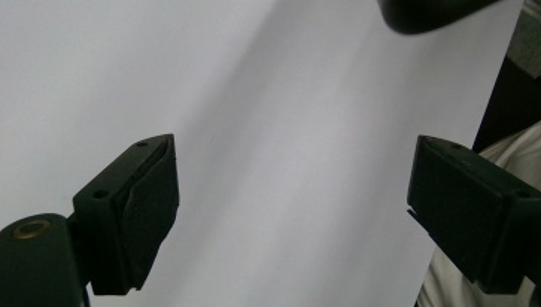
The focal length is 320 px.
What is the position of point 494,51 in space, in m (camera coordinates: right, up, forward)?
(0.209, 0.095, 0.297)

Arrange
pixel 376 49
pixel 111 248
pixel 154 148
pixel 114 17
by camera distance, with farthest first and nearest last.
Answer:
pixel 376 49 > pixel 114 17 > pixel 154 148 > pixel 111 248

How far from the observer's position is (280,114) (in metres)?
0.26

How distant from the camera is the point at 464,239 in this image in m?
0.08

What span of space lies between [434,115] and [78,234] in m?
0.28

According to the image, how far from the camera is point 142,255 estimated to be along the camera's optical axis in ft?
0.27

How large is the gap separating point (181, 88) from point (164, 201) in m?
0.17

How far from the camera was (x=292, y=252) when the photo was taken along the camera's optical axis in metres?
0.24

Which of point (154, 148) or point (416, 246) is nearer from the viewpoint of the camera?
point (154, 148)

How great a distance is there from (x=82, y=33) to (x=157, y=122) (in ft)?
0.29

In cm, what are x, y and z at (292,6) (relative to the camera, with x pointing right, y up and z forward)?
(1.9, 12.4, 27.3)

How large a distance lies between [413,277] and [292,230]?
10.5 cm

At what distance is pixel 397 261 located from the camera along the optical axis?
25.3 cm

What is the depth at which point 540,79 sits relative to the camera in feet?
1.49

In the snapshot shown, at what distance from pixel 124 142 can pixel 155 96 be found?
4.1 cm

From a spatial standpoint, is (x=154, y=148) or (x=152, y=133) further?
(x=152, y=133)

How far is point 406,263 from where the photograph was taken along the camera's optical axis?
25.4 cm

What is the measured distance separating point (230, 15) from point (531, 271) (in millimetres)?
255

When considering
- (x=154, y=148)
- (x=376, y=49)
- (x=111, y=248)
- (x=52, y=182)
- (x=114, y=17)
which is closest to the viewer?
(x=111, y=248)

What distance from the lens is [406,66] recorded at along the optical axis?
281mm

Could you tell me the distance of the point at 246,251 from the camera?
0.24 meters

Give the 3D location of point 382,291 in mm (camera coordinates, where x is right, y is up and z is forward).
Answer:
(86, -107, 248)

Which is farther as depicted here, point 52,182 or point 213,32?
point 213,32
